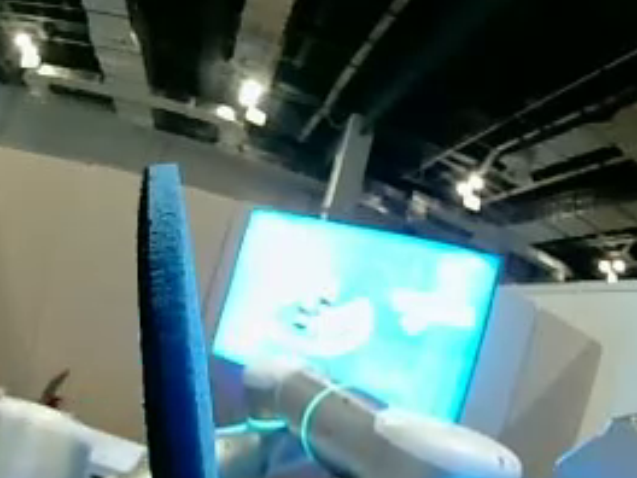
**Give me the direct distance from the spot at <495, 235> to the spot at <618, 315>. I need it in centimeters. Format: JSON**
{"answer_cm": 538}

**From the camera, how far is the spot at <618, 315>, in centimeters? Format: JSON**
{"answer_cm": 287}

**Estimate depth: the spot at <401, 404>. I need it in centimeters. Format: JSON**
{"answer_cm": 173}

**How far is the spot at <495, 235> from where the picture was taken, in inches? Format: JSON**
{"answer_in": 320}

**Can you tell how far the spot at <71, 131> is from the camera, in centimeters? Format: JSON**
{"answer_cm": 757}

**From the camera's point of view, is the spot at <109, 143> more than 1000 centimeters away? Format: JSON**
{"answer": false}

